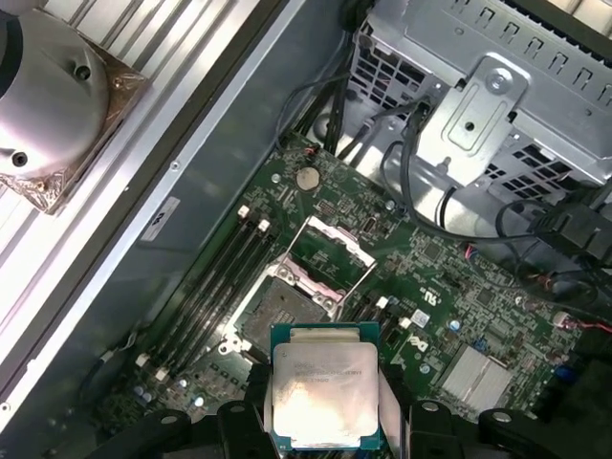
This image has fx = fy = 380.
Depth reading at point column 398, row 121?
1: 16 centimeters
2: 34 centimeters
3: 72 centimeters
2: 34 centimeters
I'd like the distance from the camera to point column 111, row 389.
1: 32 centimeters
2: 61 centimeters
1: 32 centimeters
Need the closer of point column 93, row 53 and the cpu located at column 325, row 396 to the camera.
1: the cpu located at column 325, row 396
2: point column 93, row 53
1: the cpu located at column 325, row 396
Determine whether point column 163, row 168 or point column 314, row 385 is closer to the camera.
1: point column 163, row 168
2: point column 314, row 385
2: point column 314, row 385
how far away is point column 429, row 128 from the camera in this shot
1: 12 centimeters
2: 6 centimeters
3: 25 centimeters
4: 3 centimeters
3: 25 centimeters
